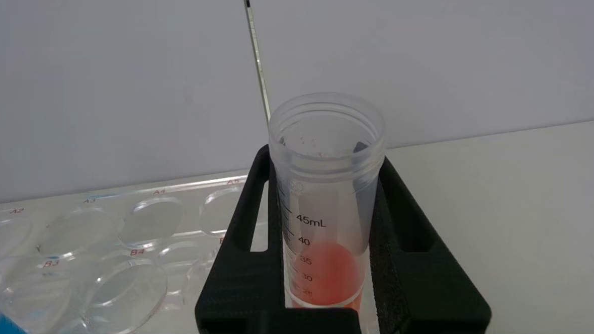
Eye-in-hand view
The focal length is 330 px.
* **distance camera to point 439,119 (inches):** 11.2
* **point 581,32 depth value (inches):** 9.8
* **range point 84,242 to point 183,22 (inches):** 6.4
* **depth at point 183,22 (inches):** 8.2
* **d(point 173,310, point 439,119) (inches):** 9.9
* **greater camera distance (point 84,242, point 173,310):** point 84,242
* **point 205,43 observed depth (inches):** 8.6
